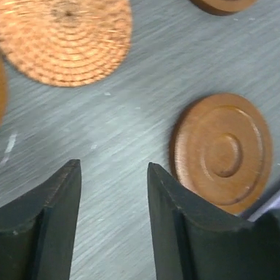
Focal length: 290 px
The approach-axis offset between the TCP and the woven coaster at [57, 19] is 0.111 meters.
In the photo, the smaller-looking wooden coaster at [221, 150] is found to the right of the gripper.
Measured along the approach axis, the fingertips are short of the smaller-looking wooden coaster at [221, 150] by 0.070 meters.
